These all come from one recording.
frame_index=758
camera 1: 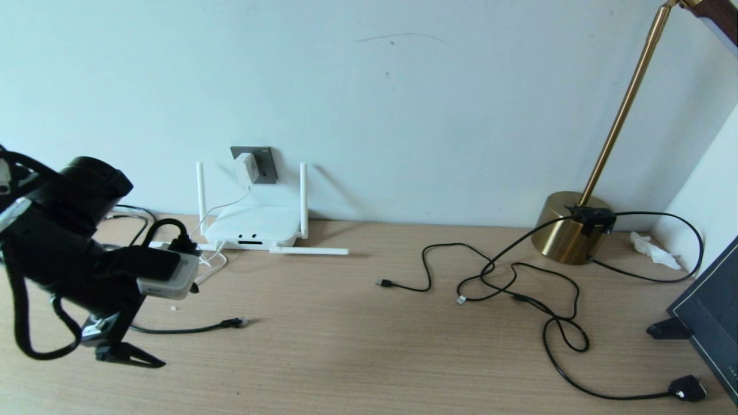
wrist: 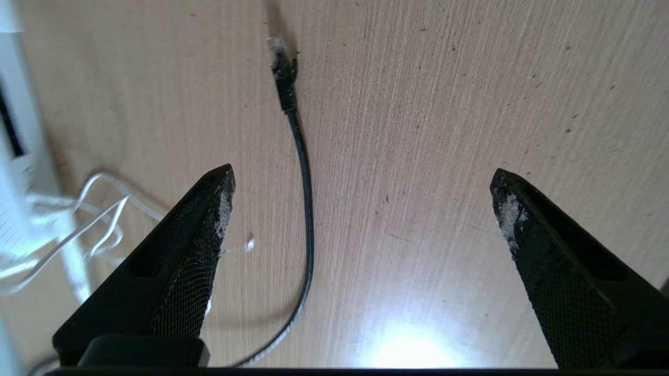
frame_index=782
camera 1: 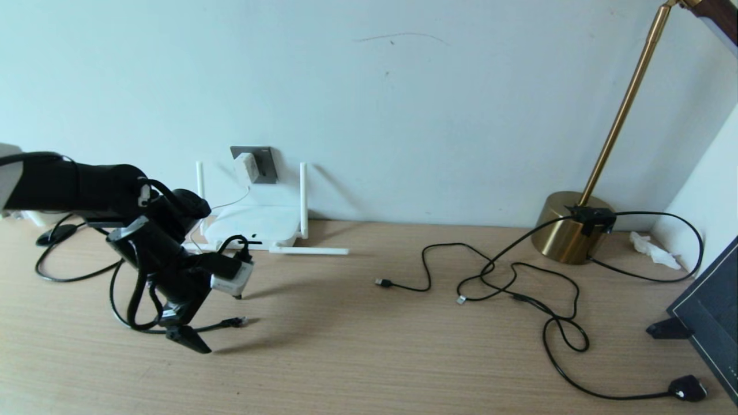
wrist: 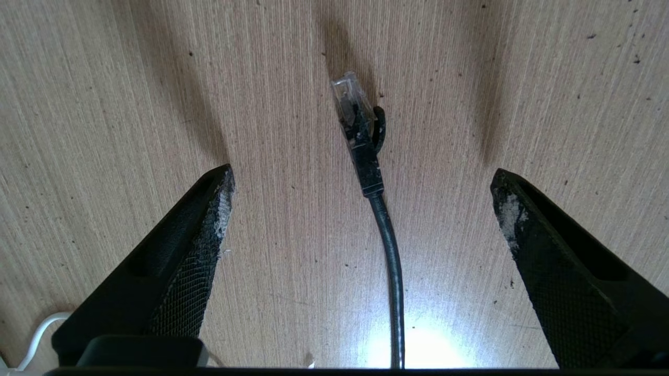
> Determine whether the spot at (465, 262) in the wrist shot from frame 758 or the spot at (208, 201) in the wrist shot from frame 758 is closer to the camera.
The spot at (208, 201) in the wrist shot from frame 758.
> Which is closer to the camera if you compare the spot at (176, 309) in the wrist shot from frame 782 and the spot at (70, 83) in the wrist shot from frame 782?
The spot at (176, 309) in the wrist shot from frame 782.
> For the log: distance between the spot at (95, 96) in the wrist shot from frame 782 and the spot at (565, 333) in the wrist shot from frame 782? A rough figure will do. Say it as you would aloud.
Sixteen centimetres.
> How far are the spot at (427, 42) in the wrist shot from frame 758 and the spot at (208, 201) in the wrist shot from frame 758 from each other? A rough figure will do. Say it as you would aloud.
Fifteen centimetres.
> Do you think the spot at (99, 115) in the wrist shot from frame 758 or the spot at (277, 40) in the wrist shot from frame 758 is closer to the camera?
The spot at (277, 40) in the wrist shot from frame 758.
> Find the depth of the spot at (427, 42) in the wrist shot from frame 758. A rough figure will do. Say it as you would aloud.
Eighteen centimetres.
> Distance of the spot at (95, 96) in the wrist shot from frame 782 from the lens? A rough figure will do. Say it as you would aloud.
Eleven centimetres.
